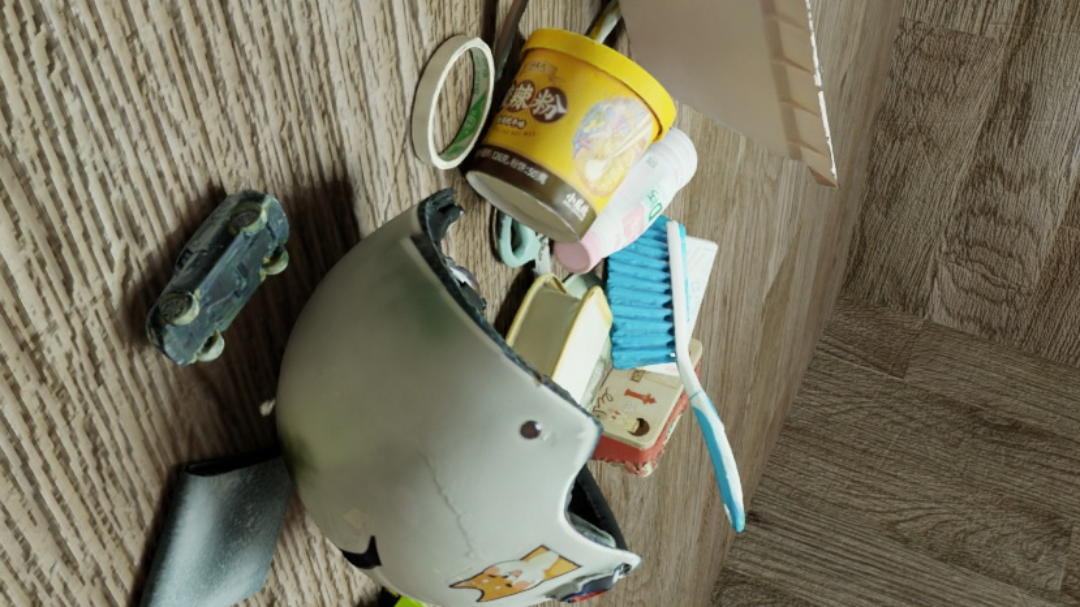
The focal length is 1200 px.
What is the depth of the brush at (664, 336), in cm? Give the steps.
Edges: (664, 216), (735, 531)
Physical span across the line of sight ≈ 29.3 cm
Apparent span = sqrt((735 - 664)^2 + (531 - 216)^2) = 323 px
Depth = focal length * physical span / apparent span = 1200 * 29.3 / 323 = 108.9 cm
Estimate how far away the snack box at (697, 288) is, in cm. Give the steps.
Edges: (702, 237), (659, 374)
Physical span across the line of sight ≈ 15.8 cm
Apparent span = sqrt((702 - 659)^2 + (374 - 237)^2) = 144 px
Depth = focal length * physical span / apparent span = 1200 * 15.8 / 144 = 131.7 cm
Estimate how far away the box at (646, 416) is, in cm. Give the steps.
Edges: (642, 369), (642, 477)
Physical span across the line of sight ≈ 12.4 cm
Apparent span = 477 - 369 = 108 px
Depth = focal length * physical span / apparent span = 1200 * 12.4 / 108 = 137.8 cm
